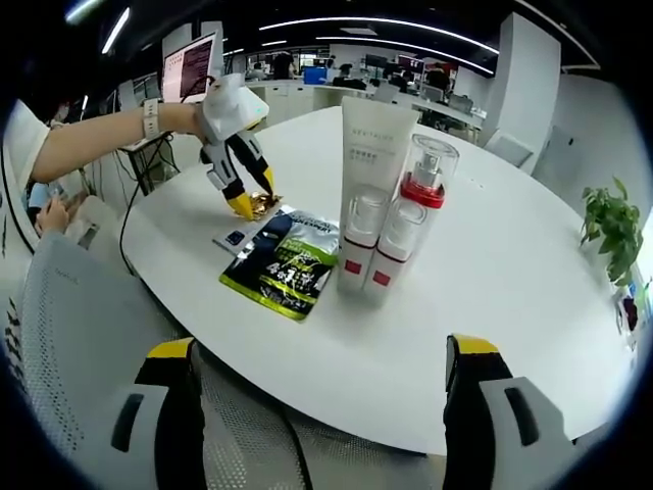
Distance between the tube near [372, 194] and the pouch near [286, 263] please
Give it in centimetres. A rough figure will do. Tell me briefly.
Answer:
14 centimeters or so.
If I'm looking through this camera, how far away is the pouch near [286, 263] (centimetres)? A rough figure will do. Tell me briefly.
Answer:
Around 26 centimeters.
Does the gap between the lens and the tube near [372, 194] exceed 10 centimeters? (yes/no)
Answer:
Yes.
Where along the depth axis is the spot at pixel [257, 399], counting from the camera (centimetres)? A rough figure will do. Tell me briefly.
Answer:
Somewhere near 16 centimeters.
